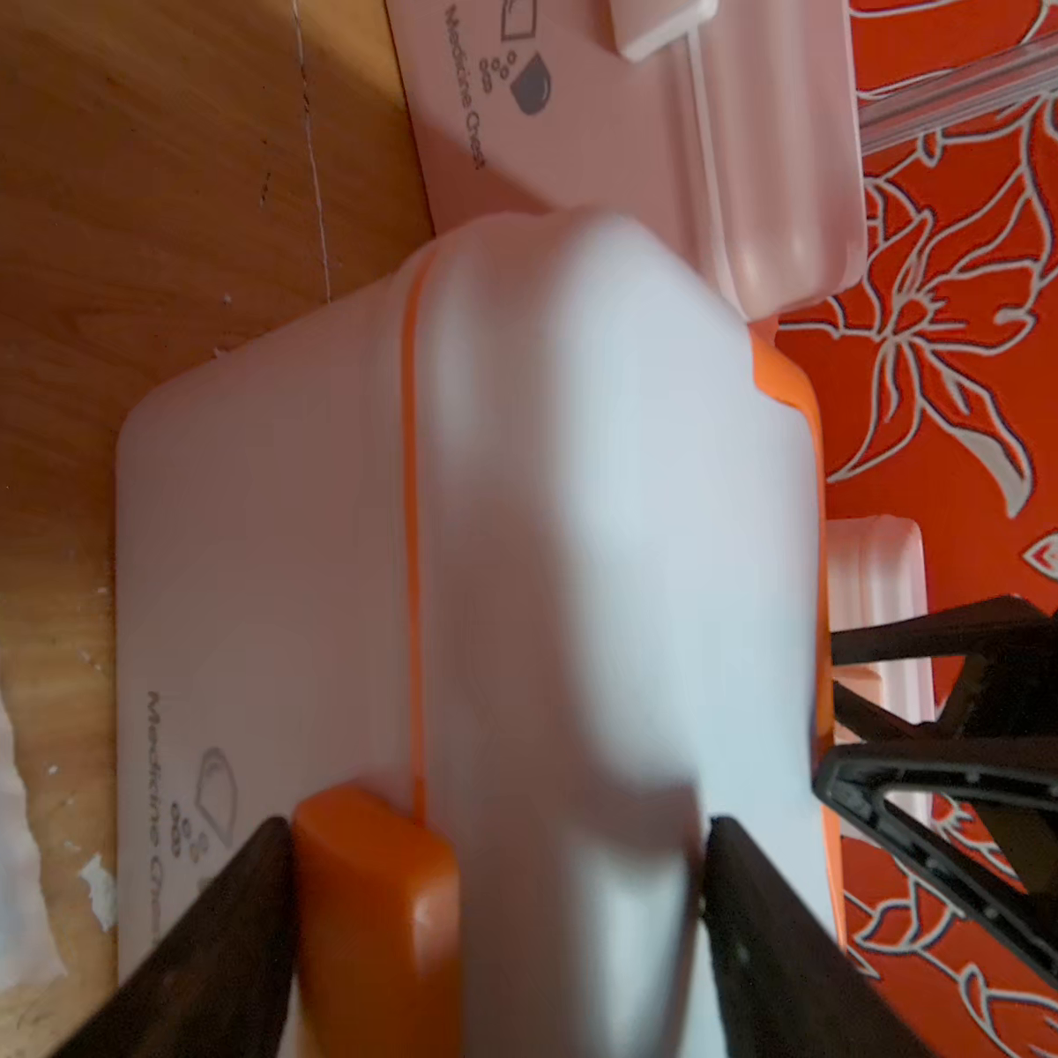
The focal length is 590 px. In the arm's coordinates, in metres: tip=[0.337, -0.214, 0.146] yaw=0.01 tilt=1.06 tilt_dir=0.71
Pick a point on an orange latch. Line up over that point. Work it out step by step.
Orange latch: pixel (376, 916)
Going straight down, the gripper lands at: (510, 847)
Error right in the picture ~ -0.025 m
Error up in the picture ~ -0.001 m
Picture right, in the arm's axes = (cos(yaw), sin(yaw)) = (cos(0.01), sin(0.01)) = (1.000, 0.010)
Picture up, in the arm's axes = (-sin(yaw), cos(yaw)) = (-0.010, 1.000)
Move = error right * picture right + error up * picture up = -0.025 * (1.000, 0.010) + (-0.001) * (-0.010, 1.000) = (-0.025, -0.001) m
Target = tip + move = (0.337, -0.214) + (-0.025, -0.001) = (0.312, -0.215) m
Distance to move = sqrt((-0.025)**2 + (-0.001)**2) = 0.025 m
Already lined up (within 0.02 m)? 0.025 >= 0.02, so no
